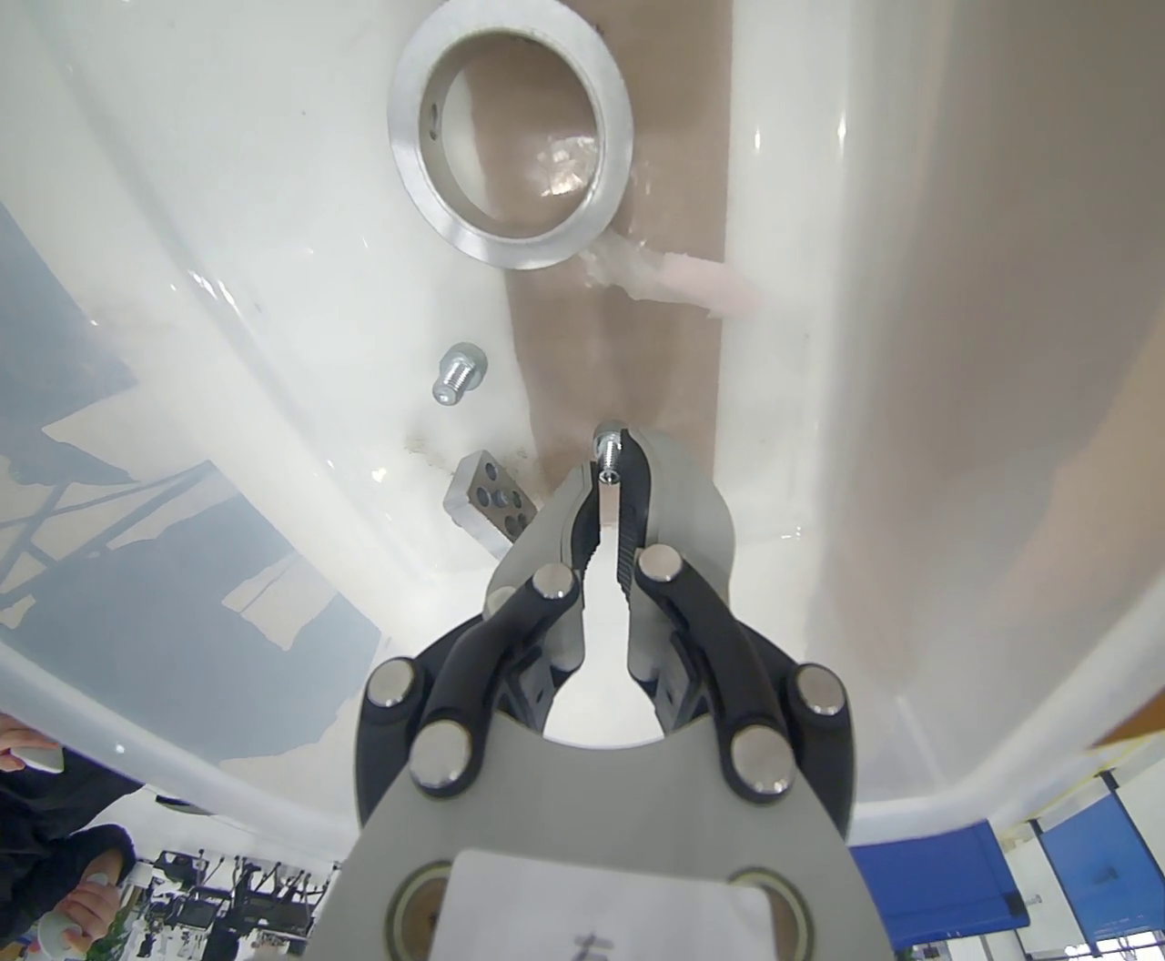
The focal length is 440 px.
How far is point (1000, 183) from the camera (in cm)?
8.7
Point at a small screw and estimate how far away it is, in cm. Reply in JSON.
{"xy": [462, 369], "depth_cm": 12.7}
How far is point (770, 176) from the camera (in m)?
0.104
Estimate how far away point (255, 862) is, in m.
3.911
